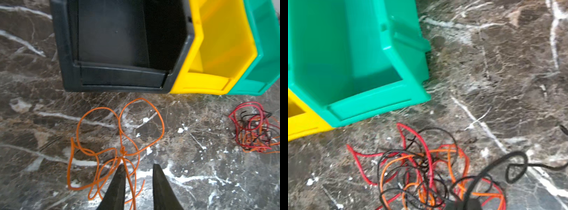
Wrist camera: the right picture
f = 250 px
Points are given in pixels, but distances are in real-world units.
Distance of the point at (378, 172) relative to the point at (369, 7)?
7.2 in.
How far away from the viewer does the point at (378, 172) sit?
12.1 in.
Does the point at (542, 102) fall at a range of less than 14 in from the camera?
Yes.
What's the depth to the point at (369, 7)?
12.3 in.
